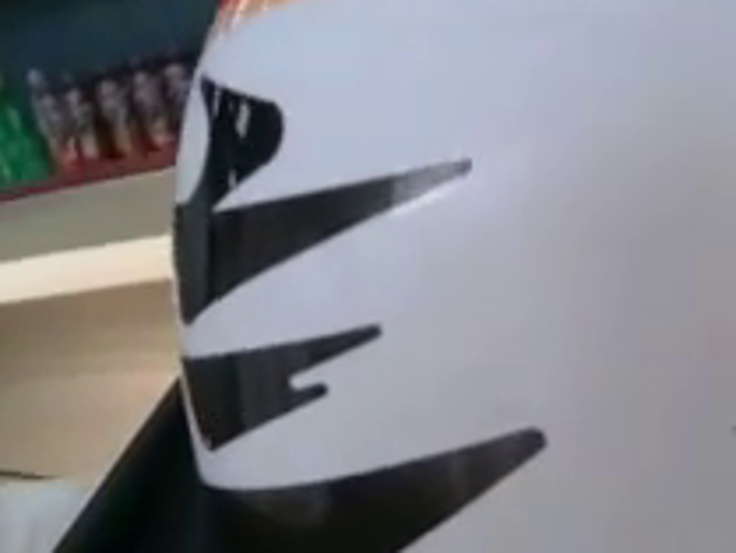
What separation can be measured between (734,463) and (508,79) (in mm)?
25

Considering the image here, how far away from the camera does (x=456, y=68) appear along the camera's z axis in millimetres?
65

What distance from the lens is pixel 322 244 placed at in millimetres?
69

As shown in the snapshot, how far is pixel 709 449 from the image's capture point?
6.4 centimetres

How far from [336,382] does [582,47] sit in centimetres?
2.4

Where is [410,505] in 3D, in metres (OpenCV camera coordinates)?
(0.003, 0.014, 0.069)

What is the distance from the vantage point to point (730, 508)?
6.5 centimetres

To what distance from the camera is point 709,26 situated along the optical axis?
2.43 inches

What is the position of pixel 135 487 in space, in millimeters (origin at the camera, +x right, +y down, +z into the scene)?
(-19, 18, 97)

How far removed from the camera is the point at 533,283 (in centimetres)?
6.4

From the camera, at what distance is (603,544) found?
0.066m

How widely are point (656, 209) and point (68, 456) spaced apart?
27.42 inches

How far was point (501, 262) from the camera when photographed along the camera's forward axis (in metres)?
0.064

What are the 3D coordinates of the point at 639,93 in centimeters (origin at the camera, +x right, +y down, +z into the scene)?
(1.5, -1.0, 6.2)

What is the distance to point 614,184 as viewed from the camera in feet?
0.204

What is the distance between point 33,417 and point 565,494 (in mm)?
693
